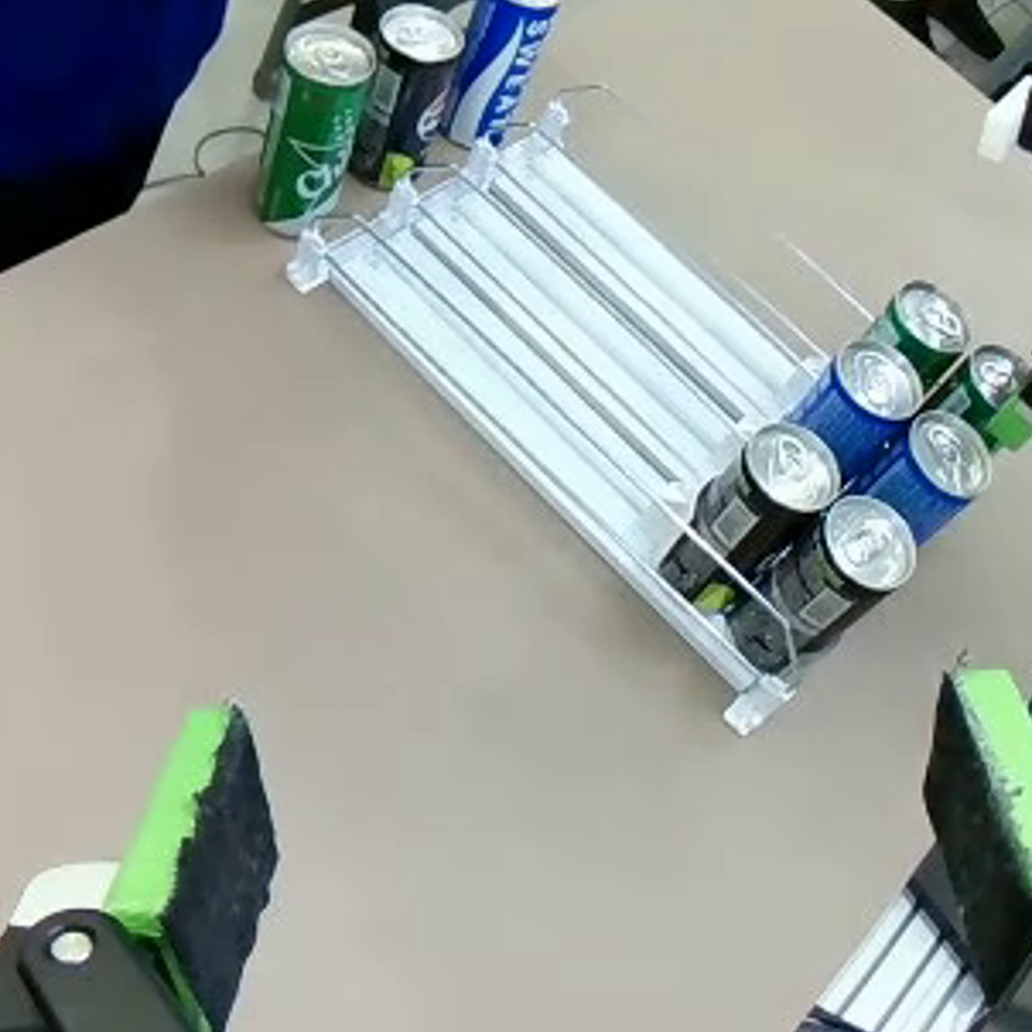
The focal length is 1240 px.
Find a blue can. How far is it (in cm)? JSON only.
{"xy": [866, 398], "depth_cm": 62.2}
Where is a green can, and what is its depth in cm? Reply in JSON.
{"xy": [920, 322], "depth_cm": 66.6}
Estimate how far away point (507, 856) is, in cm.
57.4
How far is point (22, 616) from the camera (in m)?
0.568
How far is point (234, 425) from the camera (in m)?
0.666
